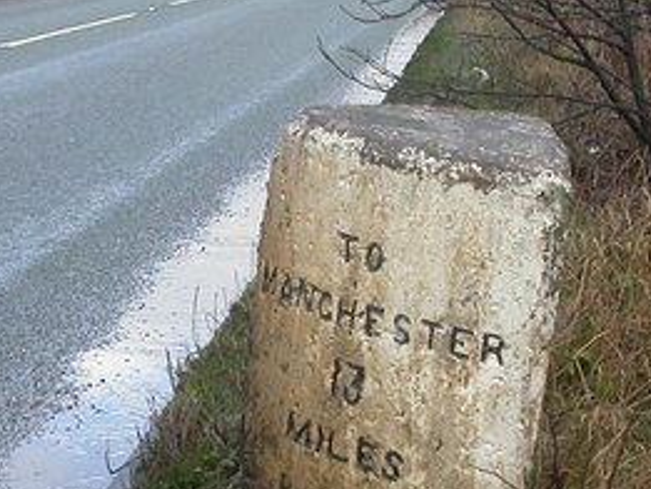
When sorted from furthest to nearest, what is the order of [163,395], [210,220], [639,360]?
1. [210,220]
2. [163,395]
3. [639,360]

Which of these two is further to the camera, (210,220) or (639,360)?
(210,220)

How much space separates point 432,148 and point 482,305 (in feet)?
1.13

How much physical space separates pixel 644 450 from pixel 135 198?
222 inches

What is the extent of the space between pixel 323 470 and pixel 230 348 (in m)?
2.37

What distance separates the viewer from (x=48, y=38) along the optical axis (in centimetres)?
1841

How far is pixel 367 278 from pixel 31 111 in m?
9.44

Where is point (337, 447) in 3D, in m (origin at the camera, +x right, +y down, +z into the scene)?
(0.03, 0.43, 3.42)

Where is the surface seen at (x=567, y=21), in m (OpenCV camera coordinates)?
(0.98, -0.90, 6.66)

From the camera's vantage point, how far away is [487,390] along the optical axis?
3.28 m

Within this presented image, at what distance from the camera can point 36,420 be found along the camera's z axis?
554 cm

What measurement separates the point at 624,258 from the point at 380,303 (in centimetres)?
220

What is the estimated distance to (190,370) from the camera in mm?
5592

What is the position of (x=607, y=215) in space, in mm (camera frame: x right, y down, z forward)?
(996, -100, 5805)

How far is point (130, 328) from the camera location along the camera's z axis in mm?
6714

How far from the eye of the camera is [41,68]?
15275mm

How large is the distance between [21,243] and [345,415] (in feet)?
16.0

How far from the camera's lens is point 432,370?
3306mm

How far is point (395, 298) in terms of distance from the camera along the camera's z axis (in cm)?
331

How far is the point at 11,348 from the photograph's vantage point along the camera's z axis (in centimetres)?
631

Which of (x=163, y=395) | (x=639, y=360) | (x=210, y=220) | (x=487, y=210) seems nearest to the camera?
(x=487, y=210)

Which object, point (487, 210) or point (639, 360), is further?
point (639, 360)
